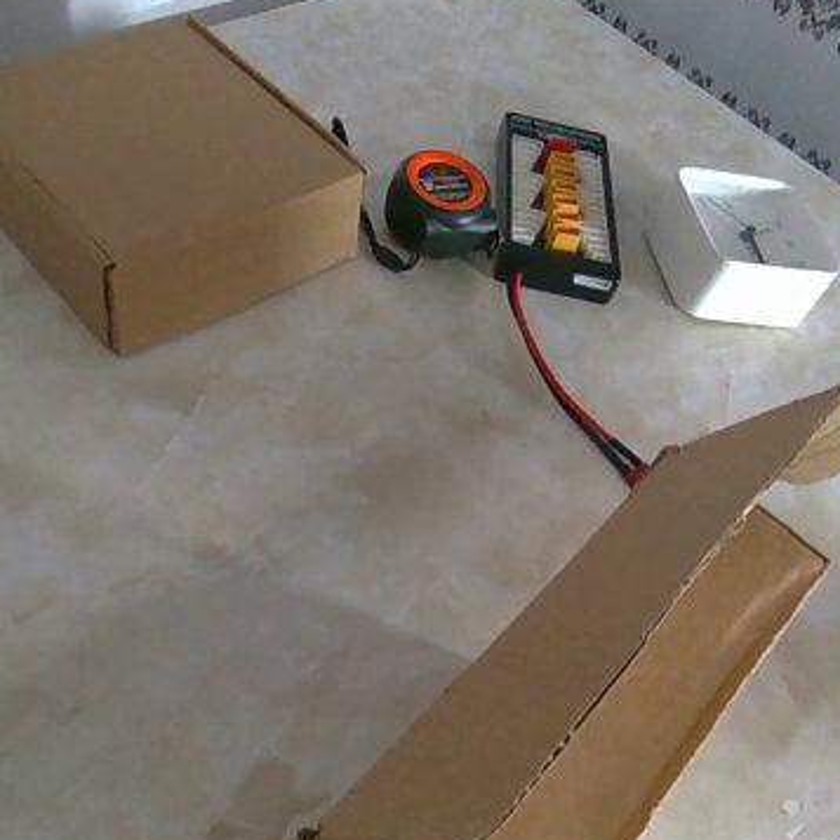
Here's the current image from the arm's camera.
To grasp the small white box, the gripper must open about 4.0 inches.
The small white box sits 20.5 inches from the camera.
